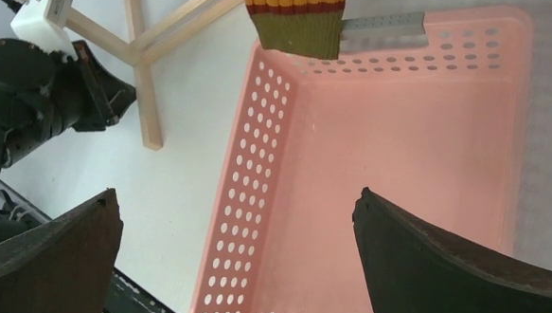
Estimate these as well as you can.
Give me the depth of the point at (373,285). Use metres. A rough figure will do. Along the camera's viewing axis, the point at (373,285) is 0.13 m out.
Looking at this photo, is the point at (179,310) or the point at (506,166) farther from where the picture was taken? Given the point at (179,310) and the point at (506,166), the farther one from the lens is the point at (179,310).
the point at (150,140) further from lens than the point at (80,253)
Yes or no? yes
in the picture how much farther away the point at (438,178) is than the point at (495,35)
Use metres. A rough figure will do. How much farther the point at (438,178) is than the point at (495,35) from the camera: 0.05 m.
Q: distance between the point at (373,285) and the point at (179,310), in metres? A rough figure will do. The Euclidean distance from the point at (373,285) to the point at (179,310) measures 0.35 m.
how far away is the point at (438,178) from the point at (495,35)
Use metres. A rough figure will do. Going straight from the point at (495,35) to the point at (438,178) covers 0.11 m.
